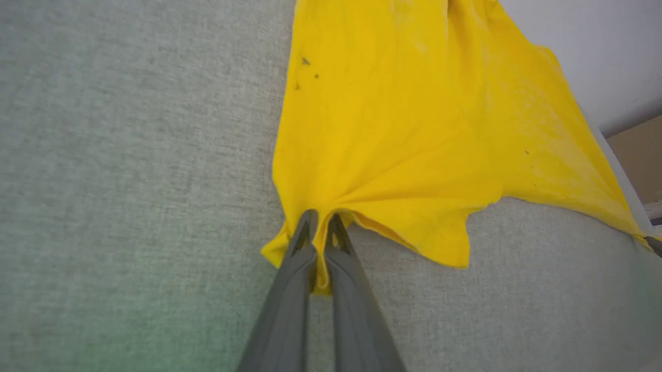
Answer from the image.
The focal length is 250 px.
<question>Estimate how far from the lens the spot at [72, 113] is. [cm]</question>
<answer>8.3 cm</answer>
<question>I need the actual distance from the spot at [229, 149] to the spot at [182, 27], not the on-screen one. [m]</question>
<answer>0.063 m</answer>
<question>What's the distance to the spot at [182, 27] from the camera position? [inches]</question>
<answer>4.4 in</answer>
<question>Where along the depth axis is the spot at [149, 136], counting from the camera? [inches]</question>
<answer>3.6 in</answer>
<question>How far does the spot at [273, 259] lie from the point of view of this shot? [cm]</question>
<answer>9.2 cm</answer>
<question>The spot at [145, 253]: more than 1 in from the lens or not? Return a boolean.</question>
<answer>True</answer>
